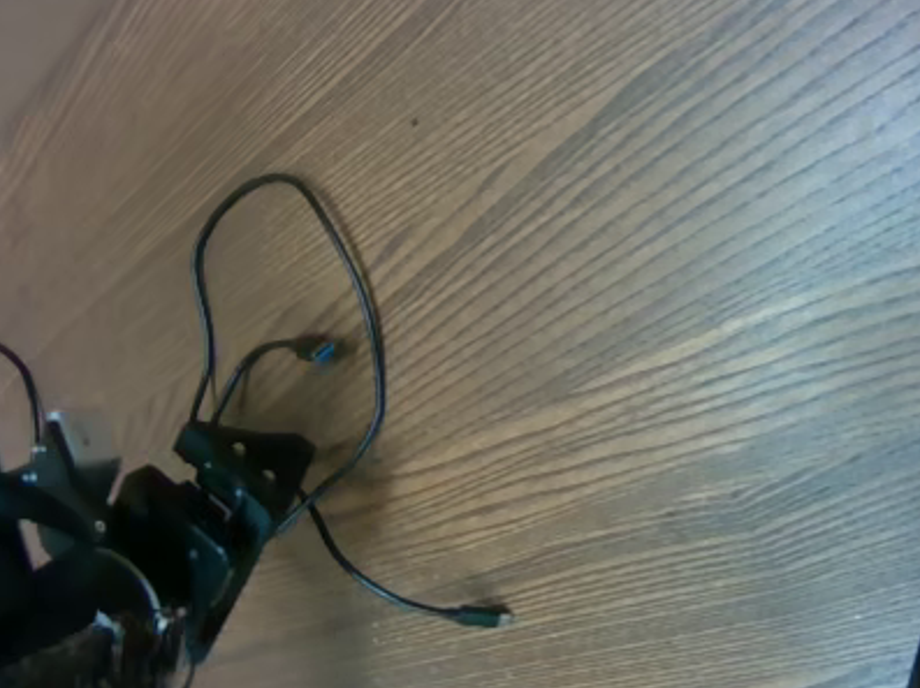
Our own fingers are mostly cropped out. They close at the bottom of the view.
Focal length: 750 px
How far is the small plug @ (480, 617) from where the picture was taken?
about 42.7 centimetres
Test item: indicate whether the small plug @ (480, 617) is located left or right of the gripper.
left
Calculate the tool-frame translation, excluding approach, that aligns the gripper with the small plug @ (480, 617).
left 4.1 centimetres; down 22.8 centimetres
